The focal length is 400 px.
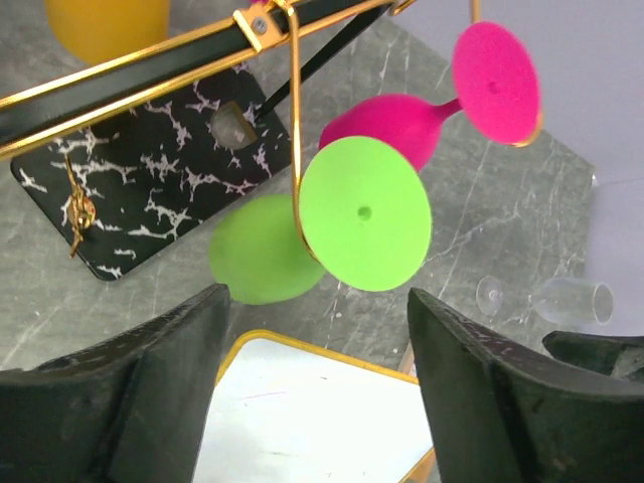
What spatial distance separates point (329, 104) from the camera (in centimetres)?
53.3

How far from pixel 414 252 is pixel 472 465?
0.118 metres

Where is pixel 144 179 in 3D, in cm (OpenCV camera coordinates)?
(-17.8, -6.5, 39.4)

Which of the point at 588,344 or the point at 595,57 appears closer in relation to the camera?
the point at 588,344

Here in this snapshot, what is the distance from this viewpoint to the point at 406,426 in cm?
43.9

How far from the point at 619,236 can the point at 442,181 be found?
50.0 centimetres

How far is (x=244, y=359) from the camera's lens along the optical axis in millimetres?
332

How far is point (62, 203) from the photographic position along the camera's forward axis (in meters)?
0.359

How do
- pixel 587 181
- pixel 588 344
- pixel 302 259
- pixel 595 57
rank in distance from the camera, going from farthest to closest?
1. pixel 587 181
2. pixel 595 57
3. pixel 588 344
4. pixel 302 259

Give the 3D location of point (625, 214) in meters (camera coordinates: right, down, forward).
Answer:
(0.658, -0.063, 0.842)

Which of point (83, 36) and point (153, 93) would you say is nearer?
point (153, 93)

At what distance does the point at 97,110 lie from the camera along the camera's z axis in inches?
5.99

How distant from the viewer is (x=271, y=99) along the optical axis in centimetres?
42.6

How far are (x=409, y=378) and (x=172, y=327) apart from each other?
13.55 inches

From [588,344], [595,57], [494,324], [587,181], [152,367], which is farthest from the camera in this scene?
[587,181]

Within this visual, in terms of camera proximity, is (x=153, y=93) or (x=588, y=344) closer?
(x=153, y=93)

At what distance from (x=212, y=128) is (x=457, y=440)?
40.8cm

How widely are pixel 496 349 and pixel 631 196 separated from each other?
99.0 centimetres

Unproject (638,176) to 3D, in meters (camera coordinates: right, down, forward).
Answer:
(0.686, -0.146, 0.842)

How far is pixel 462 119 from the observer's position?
2.179 feet

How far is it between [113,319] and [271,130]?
0.881 feet

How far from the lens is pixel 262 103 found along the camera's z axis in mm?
463

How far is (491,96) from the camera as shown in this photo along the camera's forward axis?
23.8 centimetres
